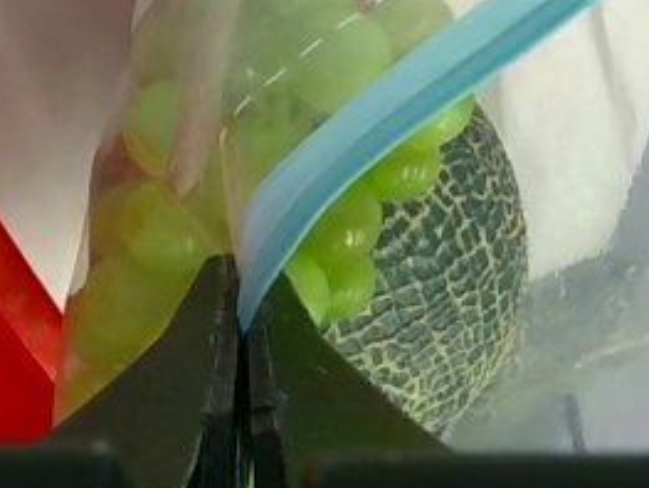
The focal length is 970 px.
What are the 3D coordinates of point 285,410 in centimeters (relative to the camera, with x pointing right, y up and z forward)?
(-0.4, -1.5, 8.9)

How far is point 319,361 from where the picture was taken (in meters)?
0.102

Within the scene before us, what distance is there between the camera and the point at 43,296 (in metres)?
0.250

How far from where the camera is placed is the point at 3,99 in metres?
0.303

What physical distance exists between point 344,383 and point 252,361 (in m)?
0.012

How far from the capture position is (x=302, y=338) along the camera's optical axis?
0.358ft

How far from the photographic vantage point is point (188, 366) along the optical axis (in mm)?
99

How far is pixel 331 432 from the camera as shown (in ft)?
0.275

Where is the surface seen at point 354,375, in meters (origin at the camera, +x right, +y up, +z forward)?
(0.003, -0.013, 0.099)

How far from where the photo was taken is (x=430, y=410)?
24.0 cm

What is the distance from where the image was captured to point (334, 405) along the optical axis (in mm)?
90

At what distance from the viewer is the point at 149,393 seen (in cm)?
9.2

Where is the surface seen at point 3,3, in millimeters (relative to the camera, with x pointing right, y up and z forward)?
(-99, 74, 287)
